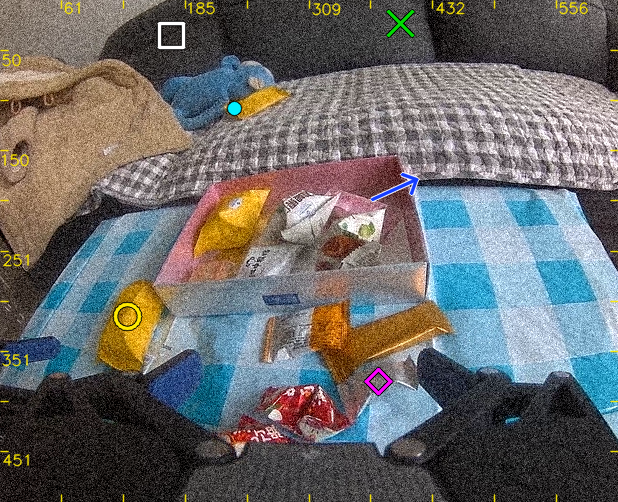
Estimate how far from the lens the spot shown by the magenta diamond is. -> Roughly 20.3 cm.
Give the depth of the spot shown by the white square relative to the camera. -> Roughly 85.4 cm.
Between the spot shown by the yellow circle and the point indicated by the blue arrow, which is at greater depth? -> The point indicated by the blue arrow.
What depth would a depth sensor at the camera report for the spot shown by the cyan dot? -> Roughly 63.9 cm.
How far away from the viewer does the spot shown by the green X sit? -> Roughly 71.2 cm.
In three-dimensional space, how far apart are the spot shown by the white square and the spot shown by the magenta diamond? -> Roughly 114.3 cm.
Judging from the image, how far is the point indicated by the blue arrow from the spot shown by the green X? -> Roughly 60.9 cm.
